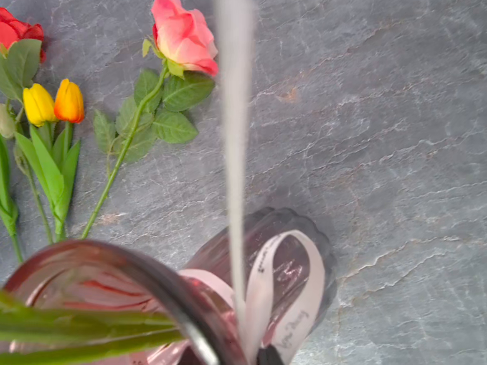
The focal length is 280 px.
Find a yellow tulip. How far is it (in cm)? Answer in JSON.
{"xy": [37, 100], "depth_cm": 33.0}
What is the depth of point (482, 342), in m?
0.234
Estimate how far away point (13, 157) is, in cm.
37.6
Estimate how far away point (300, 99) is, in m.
0.290
